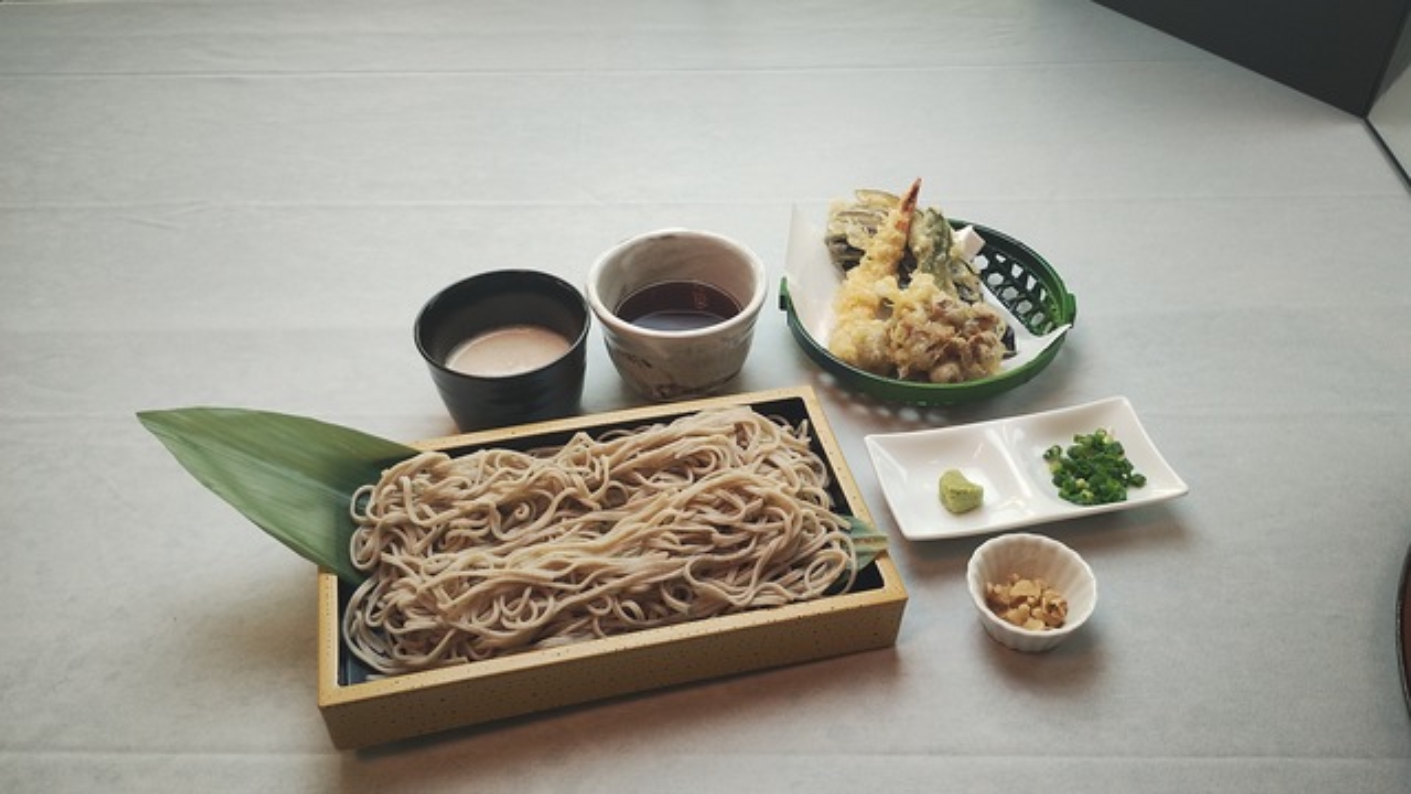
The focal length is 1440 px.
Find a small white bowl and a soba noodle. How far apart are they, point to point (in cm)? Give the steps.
Small white bowl: at (1030, 567), depth ≈ 62.2 cm
Soba noodle: at (587, 541), depth ≈ 59.5 cm
Offset across the image ≈ 18.9 cm
Depth offset = 62.2 - 59.5 = 2.7 cm
Straight-line distance = √(offset across the image² + depth offset²) = √(18.9² + 2.7²) = 19.1 cm
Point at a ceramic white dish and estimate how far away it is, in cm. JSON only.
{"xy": [1008, 468], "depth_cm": 66.3}
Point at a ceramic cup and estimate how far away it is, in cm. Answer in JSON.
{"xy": [677, 309], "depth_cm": 70.9}
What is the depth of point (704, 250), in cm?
70.6
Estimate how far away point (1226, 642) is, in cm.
61.3
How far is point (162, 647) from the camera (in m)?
0.62
